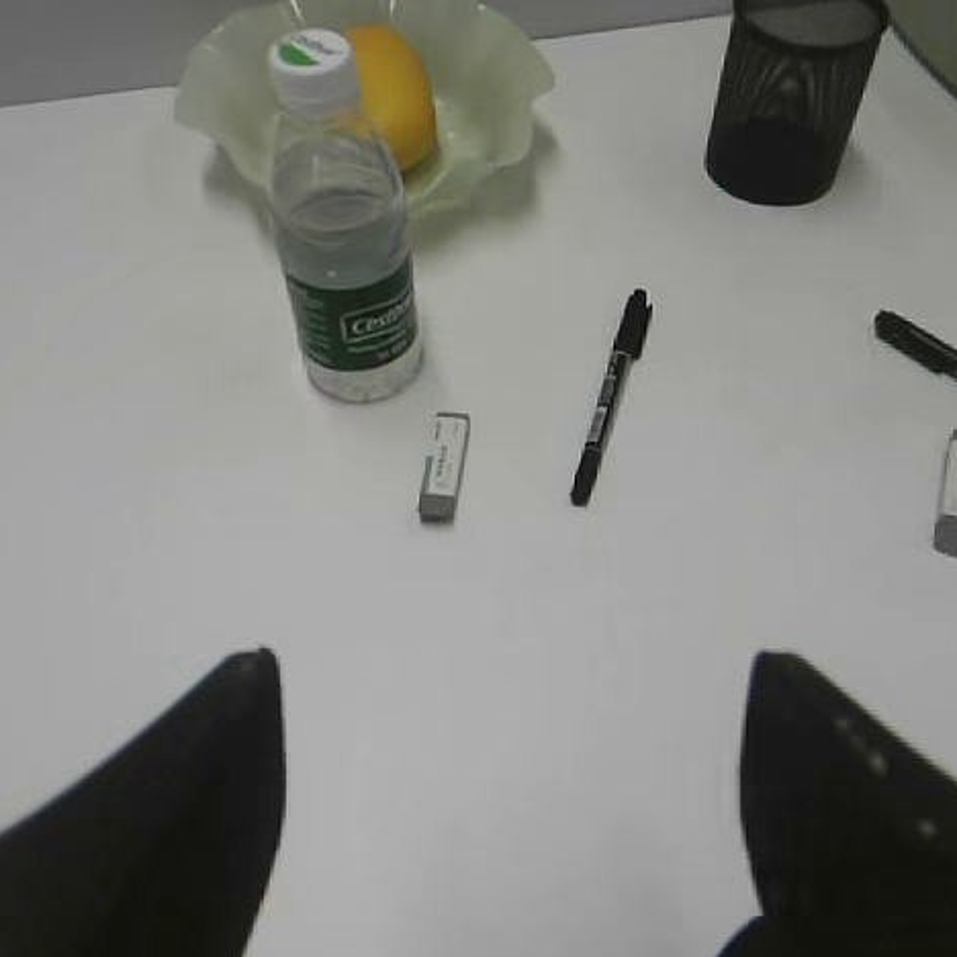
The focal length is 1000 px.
Question: which way to nudge the arm for the eraser seen at (442, 463), left or right
Answer: Confirmed: left.

Question: Estimate how far from the lens the eraser seen at (442, 463) is. I need it in cm. Round it.
Answer: I'd say 45 centimetres.

